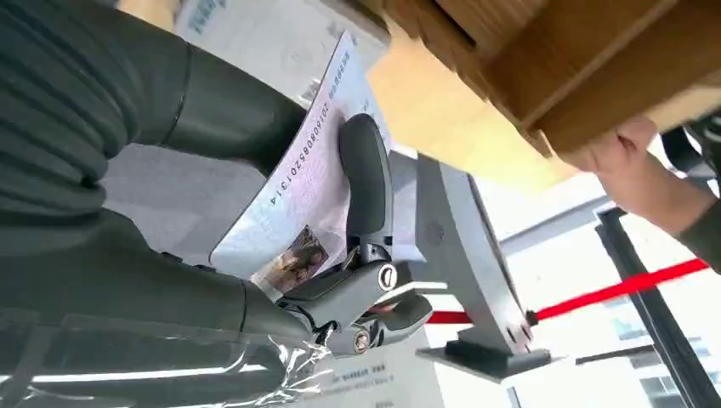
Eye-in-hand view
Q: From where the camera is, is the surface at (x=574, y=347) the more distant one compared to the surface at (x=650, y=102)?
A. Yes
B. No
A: A.
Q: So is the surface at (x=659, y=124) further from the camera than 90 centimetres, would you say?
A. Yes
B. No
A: B.
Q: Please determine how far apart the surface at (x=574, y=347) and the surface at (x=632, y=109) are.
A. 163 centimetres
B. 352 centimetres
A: B.
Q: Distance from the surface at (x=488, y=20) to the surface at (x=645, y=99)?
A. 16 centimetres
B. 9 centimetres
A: B.
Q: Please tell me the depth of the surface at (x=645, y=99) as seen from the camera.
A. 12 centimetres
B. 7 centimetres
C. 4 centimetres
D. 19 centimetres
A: D.
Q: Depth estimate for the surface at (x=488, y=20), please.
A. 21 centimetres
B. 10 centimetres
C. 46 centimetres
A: A.
